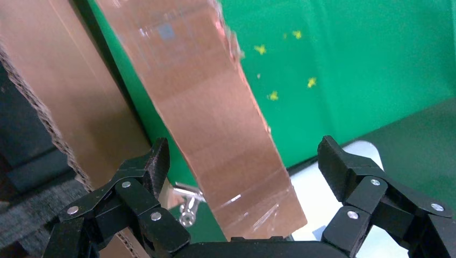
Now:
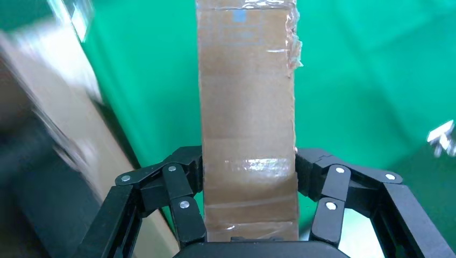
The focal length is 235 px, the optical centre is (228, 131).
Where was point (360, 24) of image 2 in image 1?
out of view
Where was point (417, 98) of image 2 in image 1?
out of view
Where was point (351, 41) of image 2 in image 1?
out of view
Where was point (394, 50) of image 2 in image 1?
out of view
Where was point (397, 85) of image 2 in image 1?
out of view
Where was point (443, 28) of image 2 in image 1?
out of view
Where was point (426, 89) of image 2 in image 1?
out of view
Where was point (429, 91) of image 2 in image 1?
out of view
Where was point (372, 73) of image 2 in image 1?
out of view
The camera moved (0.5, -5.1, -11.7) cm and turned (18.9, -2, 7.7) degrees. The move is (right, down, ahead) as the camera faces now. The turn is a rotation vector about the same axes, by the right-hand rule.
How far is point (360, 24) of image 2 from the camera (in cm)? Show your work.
Same point in image 1: out of view, so can't triangulate
Estimated depth ≈ 62.1 cm
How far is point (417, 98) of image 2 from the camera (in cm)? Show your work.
Same point in image 1: out of view, so can't triangulate
Estimated depth ≈ 64.1 cm
